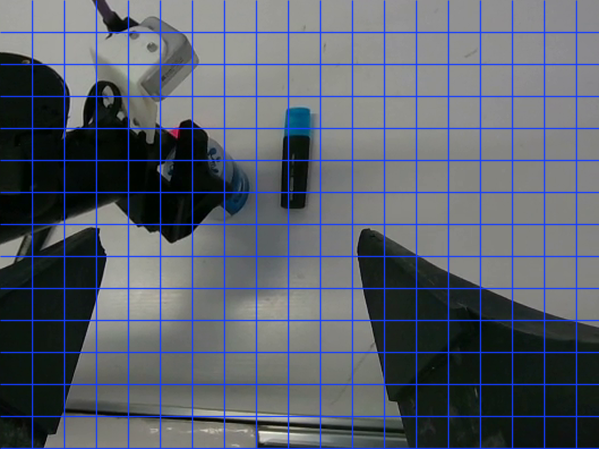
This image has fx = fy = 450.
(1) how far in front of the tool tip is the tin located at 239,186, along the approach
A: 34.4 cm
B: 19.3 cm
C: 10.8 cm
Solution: B: 19.3 cm
